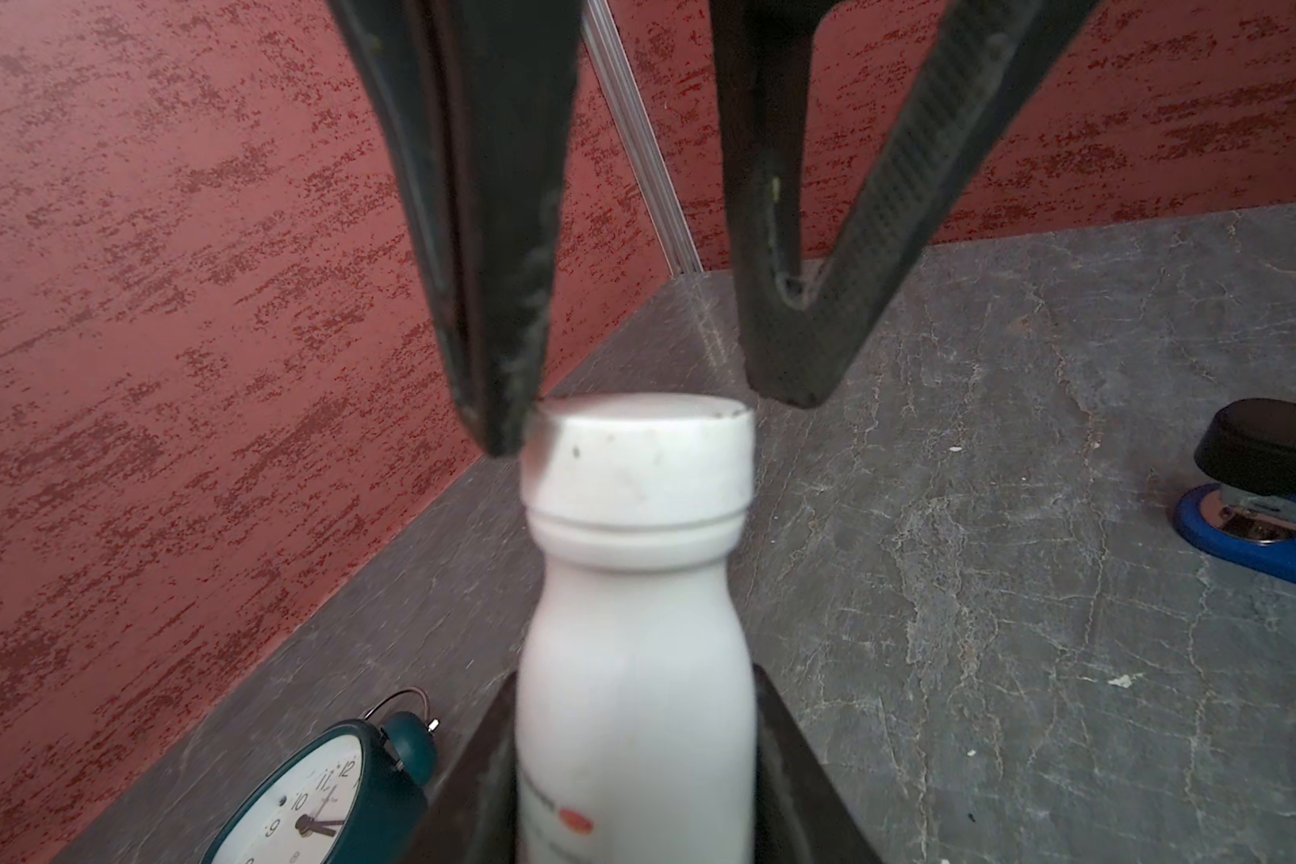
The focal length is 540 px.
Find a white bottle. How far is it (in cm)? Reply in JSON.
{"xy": [636, 688], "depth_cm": 6.2}
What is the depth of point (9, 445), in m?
0.365
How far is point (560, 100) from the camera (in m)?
0.037
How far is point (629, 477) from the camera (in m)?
0.060
